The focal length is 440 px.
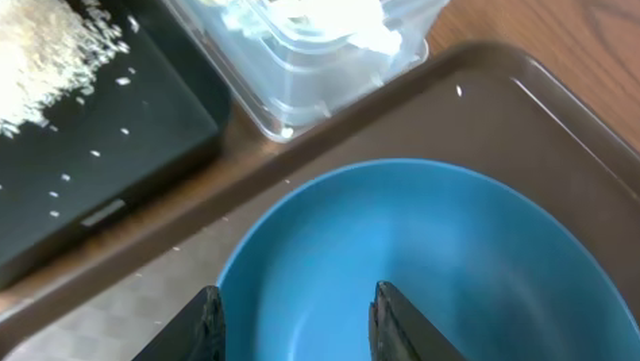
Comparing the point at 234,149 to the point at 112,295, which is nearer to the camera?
the point at 112,295

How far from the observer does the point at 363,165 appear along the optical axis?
8.98 inches

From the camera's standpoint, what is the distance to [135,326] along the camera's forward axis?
0.226 metres

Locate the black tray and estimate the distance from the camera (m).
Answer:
(151, 110), 0.275 m

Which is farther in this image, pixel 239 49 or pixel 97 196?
pixel 239 49

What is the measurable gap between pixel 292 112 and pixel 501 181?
5.59 inches

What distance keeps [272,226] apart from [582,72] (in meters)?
0.274

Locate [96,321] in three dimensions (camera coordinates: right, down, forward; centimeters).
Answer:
(-11.7, 7.4, 22.4)

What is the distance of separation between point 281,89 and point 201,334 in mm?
191

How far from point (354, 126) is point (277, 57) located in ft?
0.276

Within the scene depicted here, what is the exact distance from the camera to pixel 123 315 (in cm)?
22.7

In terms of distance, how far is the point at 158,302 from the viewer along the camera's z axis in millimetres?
232

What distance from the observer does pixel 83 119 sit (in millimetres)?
266

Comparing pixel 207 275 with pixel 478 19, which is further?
pixel 478 19

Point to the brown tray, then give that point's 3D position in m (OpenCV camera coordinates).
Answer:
(104, 325), at (-0.113, 0.076, 0.224)

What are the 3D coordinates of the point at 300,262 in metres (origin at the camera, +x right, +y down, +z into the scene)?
(-0.011, 0.043, 0.234)

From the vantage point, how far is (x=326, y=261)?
240mm

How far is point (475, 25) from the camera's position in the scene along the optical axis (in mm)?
345

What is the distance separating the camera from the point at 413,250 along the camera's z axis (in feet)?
0.829

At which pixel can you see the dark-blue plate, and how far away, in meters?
(454,285), 0.252 meters
